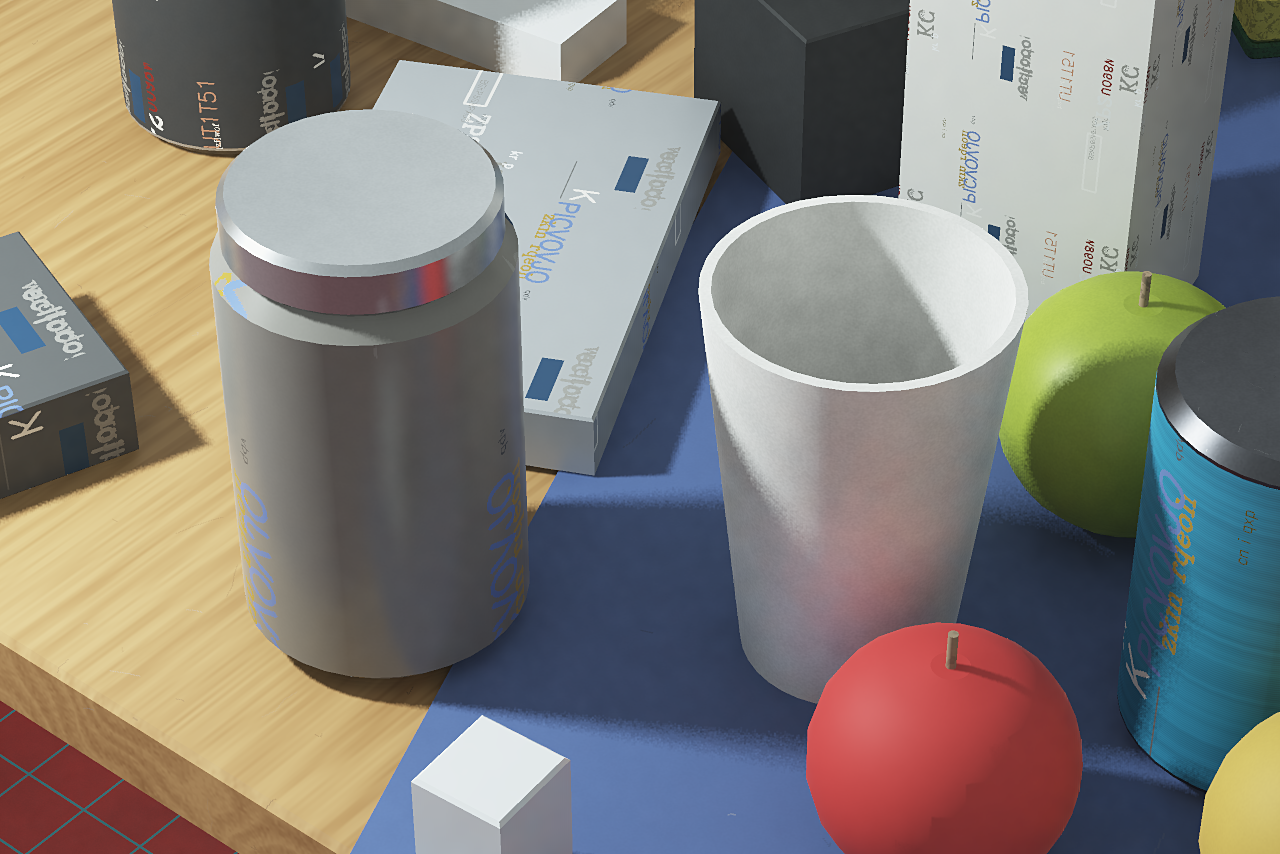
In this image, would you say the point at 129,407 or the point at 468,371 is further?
the point at 129,407

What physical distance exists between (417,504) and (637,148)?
0.23 m

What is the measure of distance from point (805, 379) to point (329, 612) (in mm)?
147

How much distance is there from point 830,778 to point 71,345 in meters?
0.28

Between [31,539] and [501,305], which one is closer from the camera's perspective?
[501,305]

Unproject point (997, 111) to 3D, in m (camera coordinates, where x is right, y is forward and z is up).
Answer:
(0.098, 0.879, 0.087)

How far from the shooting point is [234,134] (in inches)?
40.05

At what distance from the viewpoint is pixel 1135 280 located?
858 mm

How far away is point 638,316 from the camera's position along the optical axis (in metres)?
0.93

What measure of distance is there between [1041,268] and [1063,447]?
7.9 centimetres

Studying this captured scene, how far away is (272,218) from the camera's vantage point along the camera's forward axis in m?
0.76

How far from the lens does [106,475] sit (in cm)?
90.2

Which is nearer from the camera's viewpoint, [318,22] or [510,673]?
[510,673]

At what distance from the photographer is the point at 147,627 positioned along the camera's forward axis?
853 mm

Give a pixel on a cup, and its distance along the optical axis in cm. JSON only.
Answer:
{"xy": [854, 460], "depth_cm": 76.2}

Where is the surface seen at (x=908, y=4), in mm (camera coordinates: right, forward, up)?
(81, 970, 128)

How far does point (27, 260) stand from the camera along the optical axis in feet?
3.06

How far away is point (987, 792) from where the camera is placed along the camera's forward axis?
0.74 meters
